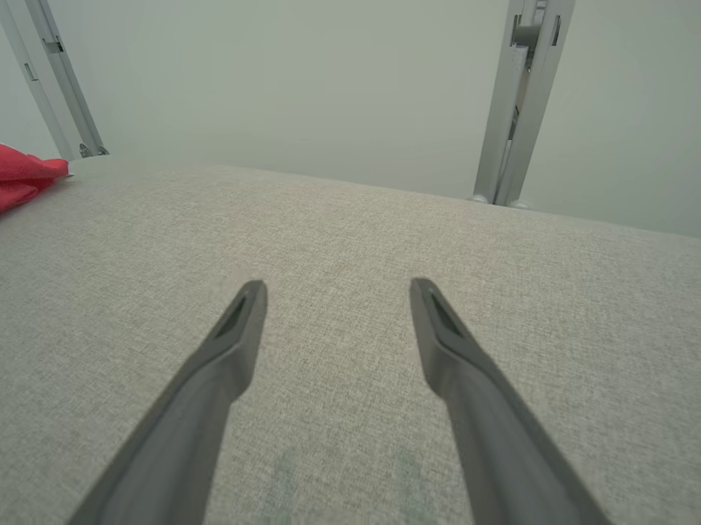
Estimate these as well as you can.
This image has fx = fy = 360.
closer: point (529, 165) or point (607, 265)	point (607, 265)
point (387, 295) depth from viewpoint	22.4 cm
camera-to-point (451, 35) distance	51.5 cm
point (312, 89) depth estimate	63.6 cm
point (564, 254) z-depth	26.6 cm
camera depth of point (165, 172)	42.1 cm
